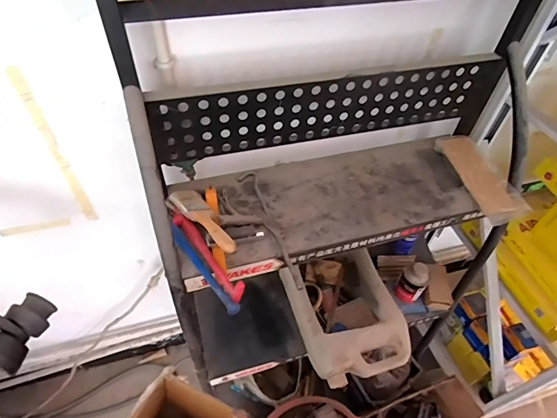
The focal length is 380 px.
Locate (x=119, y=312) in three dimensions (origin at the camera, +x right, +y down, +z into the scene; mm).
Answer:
(-456, 296, 1090)

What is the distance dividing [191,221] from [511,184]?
0.612 m

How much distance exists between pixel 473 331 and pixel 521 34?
2.808 feet

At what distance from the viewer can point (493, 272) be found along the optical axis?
97.1 centimetres

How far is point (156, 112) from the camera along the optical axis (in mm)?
587

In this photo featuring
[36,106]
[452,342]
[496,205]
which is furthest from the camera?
[452,342]

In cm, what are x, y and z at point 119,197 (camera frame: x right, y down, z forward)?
(-33.7, -2.4, 80.7)

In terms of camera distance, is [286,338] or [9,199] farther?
[286,338]

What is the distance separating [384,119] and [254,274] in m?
0.389

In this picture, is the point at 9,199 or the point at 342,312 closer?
the point at 9,199

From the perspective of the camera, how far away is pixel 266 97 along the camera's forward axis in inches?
24.63

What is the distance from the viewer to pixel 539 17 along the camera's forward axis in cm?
67.0

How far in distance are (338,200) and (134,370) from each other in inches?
40.32

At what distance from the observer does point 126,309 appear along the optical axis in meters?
1.058

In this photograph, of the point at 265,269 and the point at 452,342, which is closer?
the point at 265,269

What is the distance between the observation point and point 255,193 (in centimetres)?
72.7

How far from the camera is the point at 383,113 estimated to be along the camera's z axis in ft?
2.387

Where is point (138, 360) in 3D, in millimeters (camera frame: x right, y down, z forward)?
(-488, 530, 1332)

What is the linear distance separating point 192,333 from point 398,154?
55.0cm

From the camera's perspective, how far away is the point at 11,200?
74.8 centimetres

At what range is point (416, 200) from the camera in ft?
2.400

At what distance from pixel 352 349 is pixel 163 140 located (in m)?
0.555

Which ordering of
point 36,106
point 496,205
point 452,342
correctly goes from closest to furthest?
1. point 36,106
2. point 496,205
3. point 452,342
